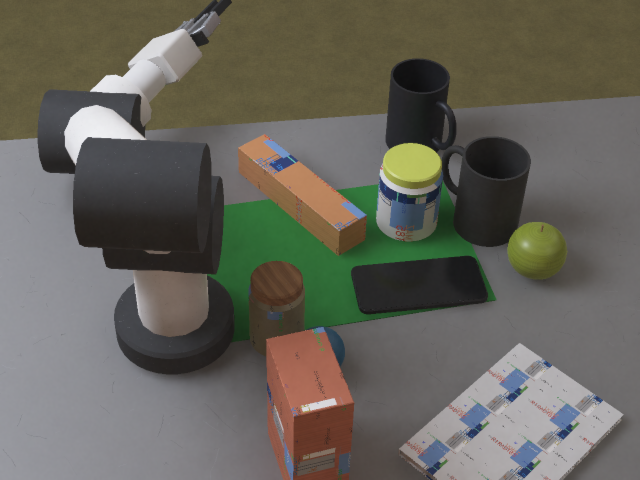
The box near x=308, y=407 and the mug near x=419, y=108: which is further from the camera? -> The mug
Estimate the distance between the camera and pixel x=611, y=217. Report lengths in m. -> Around 1.46 m
How far away from the viewer does the jar near x=275, y=302 sit in m? -> Around 1.21 m
Depth comparison between pixel x=593, y=55 and pixel x=222, y=361: which is farther? -> Pixel x=593, y=55
Need to know the nearer one: pixel x=394, y=56 or pixel x=393, y=270. -> Pixel x=393, y=270
